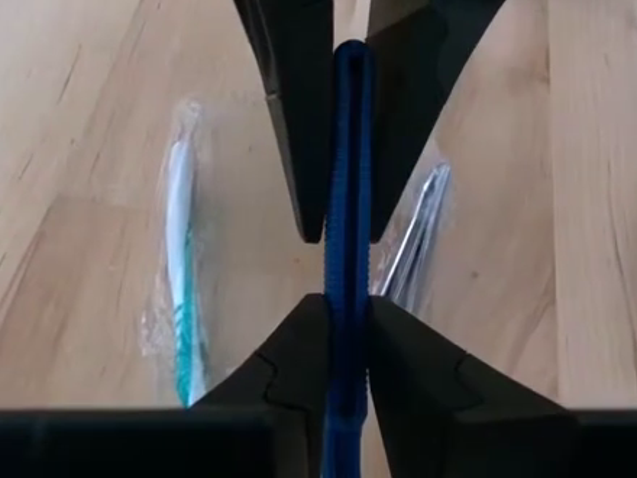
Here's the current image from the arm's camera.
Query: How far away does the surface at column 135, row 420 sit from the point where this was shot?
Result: It's 35 millimeters away.
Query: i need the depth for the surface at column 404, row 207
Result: The surface at column 404, row 207 sits about 179 millimeters away.
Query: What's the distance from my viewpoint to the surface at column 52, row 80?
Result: Approximately 179 millimeters.
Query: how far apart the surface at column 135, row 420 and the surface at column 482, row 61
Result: Best guess: 217 millimeters.
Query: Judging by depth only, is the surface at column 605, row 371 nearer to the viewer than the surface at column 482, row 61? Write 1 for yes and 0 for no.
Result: 1
